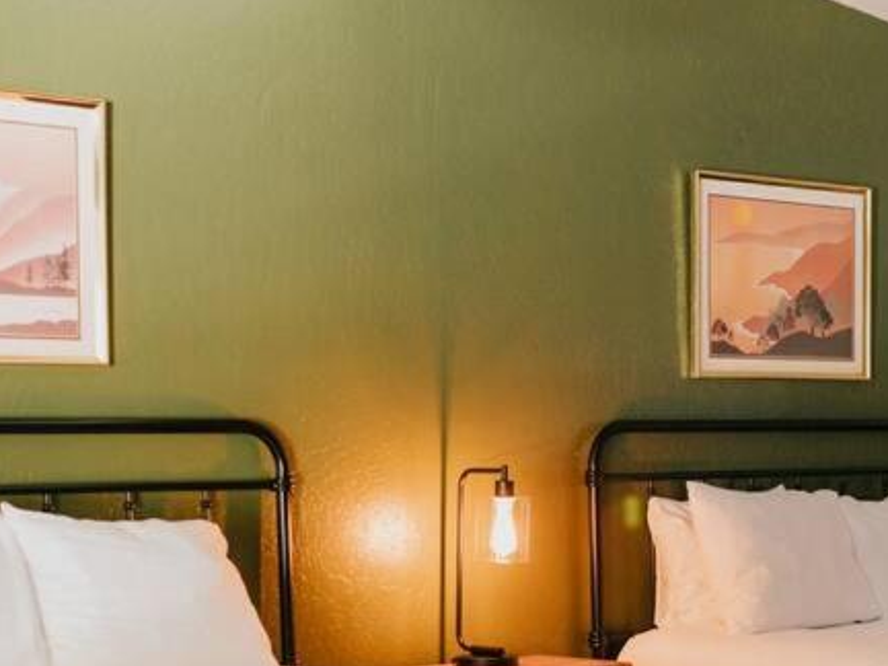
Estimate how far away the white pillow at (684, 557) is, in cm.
492.6
